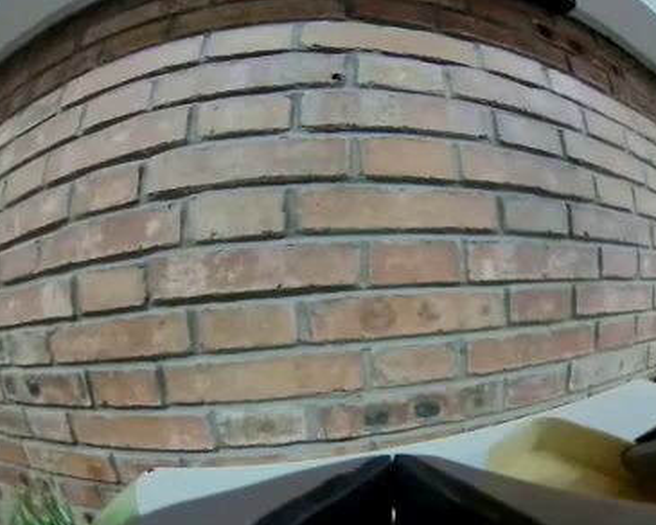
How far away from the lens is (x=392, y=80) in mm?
303

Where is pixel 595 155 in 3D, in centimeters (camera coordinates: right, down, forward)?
(39.1, -19.4, 29.4)

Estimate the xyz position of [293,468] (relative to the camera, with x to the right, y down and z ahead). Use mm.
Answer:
(-48, 223, 250)

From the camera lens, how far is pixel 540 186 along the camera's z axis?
0.289 m

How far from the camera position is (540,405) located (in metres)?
0.262

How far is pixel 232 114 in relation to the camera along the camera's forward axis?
30.2 cm

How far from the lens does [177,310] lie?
0.283m

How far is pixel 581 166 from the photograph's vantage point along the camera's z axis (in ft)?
0.957

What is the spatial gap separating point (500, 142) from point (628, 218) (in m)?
0.272

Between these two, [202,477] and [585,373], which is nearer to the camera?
[202,477]

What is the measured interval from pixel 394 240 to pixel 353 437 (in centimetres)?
22.8

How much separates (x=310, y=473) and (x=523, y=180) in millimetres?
377

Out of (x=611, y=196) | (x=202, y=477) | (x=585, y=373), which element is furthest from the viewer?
(x=611, y=196)

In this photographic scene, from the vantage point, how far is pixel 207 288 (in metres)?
0.284

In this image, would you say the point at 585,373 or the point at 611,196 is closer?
the point at 585,373

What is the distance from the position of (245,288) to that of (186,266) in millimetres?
70

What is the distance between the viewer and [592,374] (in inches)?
10.35

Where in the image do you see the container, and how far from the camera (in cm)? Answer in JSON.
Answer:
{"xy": [577, 459], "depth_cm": 13.2}
